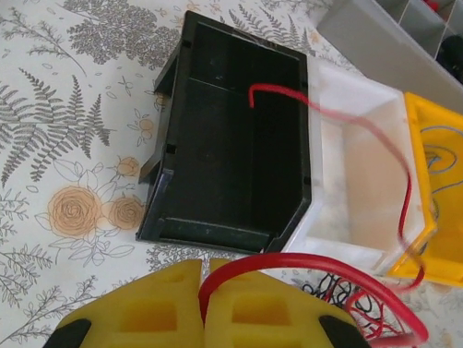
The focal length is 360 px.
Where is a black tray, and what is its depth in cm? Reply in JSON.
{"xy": [226, 171], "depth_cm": 34.4}
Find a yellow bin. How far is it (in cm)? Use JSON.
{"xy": [451, 160], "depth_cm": 42.2}
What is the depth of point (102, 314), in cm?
6.6
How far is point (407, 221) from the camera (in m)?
0.326
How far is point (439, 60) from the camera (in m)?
0.437
